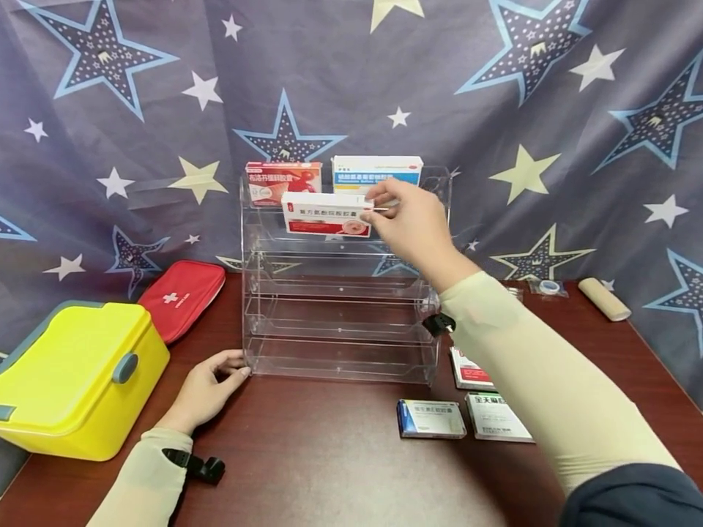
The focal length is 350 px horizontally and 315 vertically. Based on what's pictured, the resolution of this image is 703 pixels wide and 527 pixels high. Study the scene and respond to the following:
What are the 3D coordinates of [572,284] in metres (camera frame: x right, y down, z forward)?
(0.461, 0.049, 0.797)

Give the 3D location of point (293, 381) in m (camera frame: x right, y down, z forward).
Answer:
(-0.101, 0.225, 0.601)

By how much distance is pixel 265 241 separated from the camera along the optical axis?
0.728 metres

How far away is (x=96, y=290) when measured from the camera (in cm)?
68.7

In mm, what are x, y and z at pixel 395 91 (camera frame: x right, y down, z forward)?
(65, -290, 546)

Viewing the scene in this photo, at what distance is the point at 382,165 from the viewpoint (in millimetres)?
506

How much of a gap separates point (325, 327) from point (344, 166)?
1.179 ft

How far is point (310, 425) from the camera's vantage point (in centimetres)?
54.4

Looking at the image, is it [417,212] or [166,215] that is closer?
[417,212]

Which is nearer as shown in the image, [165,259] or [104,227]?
[104,227]

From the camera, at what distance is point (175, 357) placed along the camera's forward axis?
0.638 metres

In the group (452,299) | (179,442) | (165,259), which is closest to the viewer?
(452,299)

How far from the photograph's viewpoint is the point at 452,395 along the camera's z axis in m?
0.597

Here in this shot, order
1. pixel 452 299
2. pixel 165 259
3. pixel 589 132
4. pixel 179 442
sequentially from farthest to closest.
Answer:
pixel 165 259 → pixel 589 132 → pixel 179 442 → pixel 452 299

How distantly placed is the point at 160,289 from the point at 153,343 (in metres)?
0.232

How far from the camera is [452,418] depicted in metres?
0.534

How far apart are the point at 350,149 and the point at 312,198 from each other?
0.158m

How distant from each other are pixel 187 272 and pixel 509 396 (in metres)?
0.668

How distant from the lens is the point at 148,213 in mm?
687

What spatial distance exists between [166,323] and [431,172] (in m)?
0.577

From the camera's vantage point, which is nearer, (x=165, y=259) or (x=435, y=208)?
(x=435, y=208)

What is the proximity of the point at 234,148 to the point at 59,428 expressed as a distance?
534mm

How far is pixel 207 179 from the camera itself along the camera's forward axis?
67.6 cm
